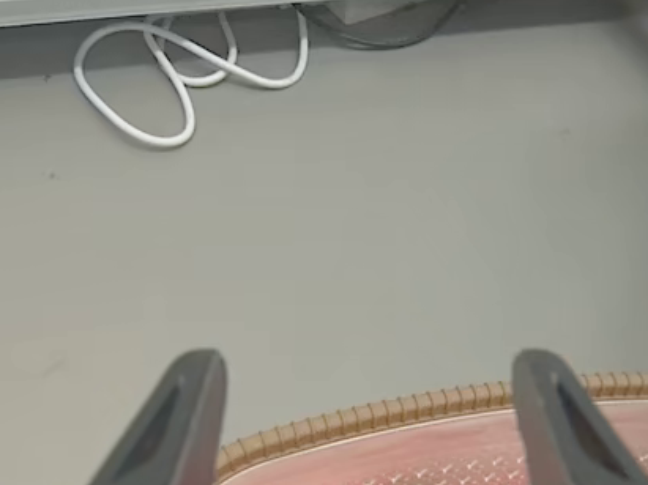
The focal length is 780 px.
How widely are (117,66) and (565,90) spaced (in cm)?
39.6

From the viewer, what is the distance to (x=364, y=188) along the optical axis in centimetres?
60.9

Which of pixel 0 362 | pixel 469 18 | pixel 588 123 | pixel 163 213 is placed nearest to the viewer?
pixel 0 362

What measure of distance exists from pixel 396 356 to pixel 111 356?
7.22 inches

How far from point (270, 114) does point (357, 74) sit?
95 millimetres

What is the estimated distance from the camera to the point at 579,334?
0.526 m

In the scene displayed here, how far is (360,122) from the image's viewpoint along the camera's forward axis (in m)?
0.660

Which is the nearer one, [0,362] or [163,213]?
[0,362]

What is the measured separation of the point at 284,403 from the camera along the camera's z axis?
47.9 centimetres

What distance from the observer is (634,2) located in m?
0.810

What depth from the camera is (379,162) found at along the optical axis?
63.0cm

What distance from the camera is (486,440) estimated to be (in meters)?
0.326

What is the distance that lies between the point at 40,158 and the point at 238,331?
221mm

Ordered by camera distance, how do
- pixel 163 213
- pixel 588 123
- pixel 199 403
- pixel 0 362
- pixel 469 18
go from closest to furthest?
pixel 199 403, pixel 0 362, pixel 163 213, pixel 588 123, pixel 469 18

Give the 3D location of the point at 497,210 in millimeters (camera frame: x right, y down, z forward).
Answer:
(138, -25, 602)

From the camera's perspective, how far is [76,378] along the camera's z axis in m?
0.485

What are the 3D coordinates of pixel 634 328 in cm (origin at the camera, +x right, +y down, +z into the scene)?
(22.5, 6.2, 53.2)

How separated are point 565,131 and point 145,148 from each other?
1.158 feet

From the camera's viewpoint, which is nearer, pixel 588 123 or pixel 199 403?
pixel 199 403

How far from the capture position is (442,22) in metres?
0.754

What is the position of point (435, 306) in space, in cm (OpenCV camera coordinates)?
(8.1, 4.6, 53.7)

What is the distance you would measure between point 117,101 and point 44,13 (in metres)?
0.082

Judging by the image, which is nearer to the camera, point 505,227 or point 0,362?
point 0,362
